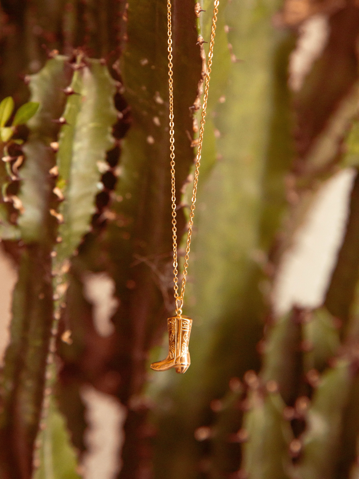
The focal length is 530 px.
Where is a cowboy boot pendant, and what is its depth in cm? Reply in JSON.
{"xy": [176, 346], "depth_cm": 14.9}
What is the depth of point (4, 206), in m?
0.16
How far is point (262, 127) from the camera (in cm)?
19.4
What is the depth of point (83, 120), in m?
0.16
